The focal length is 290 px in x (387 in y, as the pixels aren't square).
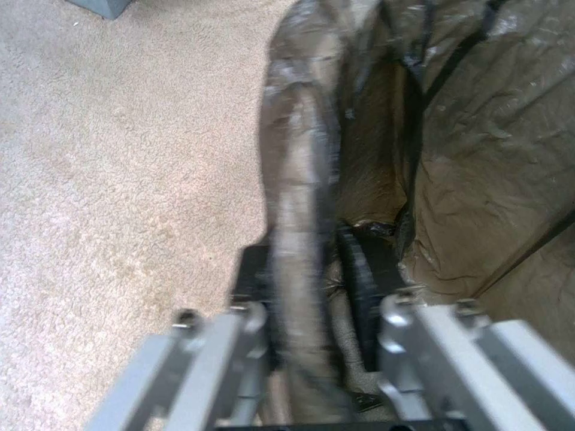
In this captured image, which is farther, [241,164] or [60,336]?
[241,164]

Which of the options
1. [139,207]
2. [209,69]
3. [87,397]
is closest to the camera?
[87,397]

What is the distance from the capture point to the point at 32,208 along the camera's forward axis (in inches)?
14.78

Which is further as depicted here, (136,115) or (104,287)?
(136,115)

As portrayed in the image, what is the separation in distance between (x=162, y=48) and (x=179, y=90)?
0.081m

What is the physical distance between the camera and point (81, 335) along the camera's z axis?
0.330 m

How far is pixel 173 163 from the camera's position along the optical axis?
16.39 inches

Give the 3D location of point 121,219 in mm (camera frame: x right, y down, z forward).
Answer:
(-218, 2, 381)

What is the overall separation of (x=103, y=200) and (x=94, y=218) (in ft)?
0.072

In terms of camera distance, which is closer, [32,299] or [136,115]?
[32,299]

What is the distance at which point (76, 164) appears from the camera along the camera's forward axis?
1.323 feet

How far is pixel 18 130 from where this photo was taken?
16.28 inches

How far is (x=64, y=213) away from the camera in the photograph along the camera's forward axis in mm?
377

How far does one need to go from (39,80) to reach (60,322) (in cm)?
30.1

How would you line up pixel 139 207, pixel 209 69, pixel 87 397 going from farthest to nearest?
pixel 209 69 > pixel 139 207 > pixel 87 397

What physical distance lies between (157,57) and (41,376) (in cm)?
37.4

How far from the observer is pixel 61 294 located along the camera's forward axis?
34.4 centimetres

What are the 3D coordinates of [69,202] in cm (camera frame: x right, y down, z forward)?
(-29.0, -1.6, 38.3)

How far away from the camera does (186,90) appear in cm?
46.2

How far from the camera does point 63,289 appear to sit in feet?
1.135

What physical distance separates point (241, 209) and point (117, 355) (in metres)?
0.194

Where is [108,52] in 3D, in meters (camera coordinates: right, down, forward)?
(-0.295, -0.206, 0.476)
